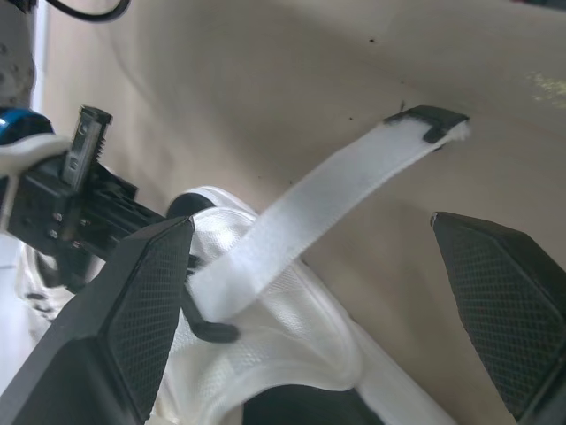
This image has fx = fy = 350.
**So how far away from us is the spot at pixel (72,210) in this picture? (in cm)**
17.7 cm.

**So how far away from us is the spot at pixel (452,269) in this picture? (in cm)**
9.3 cm.

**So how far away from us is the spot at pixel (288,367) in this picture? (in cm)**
10.6 cm.

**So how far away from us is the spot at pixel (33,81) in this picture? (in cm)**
23.7 cm.

